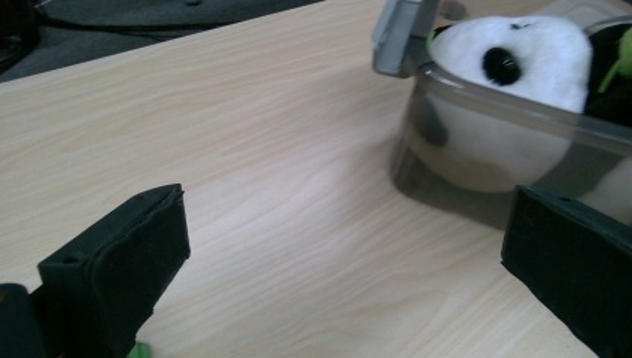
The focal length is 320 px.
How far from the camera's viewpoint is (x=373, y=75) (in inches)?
13.74

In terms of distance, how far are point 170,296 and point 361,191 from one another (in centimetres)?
16.2

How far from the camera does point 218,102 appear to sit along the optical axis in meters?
0.32

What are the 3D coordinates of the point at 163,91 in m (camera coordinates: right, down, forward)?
(-0.152, -0.087, 0.321)

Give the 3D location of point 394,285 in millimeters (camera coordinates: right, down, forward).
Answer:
(56, 76, 231)

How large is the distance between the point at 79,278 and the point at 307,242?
19.7cm

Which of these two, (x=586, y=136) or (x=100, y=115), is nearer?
(x=586, y=136)

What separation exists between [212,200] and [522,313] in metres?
0.24

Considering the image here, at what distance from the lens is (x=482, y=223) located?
0.26m

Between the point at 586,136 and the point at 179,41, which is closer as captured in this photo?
the point at 586,136

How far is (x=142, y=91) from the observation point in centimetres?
31.9

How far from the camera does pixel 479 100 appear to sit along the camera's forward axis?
155mm

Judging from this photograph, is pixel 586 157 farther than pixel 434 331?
No

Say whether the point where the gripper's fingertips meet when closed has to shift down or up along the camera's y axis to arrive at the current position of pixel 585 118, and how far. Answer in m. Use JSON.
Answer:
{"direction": "up", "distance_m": 0.035}

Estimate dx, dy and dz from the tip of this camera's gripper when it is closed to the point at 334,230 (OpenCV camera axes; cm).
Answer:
(0.5, 3.2, 13.8)

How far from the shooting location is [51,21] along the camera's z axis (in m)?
1.35

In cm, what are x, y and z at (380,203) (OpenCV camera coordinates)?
(5.3, 2.0, 26.6)

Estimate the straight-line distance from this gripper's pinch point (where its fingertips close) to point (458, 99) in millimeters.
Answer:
87

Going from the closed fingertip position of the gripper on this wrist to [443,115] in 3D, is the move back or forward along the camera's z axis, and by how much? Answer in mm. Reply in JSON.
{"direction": "forward", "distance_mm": 68}

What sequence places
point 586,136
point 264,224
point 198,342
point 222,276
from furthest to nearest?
point 264,224, point 222,276, point 198,342, point 586,136

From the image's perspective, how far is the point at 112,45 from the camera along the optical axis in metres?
1.29

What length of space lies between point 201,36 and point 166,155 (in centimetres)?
16.9

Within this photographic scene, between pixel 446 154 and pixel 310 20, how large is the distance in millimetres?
279

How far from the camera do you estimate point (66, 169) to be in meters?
0.27

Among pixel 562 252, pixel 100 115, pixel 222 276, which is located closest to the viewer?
pixel 562 252

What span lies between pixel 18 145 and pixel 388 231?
1.063ft

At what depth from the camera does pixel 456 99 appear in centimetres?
15.7
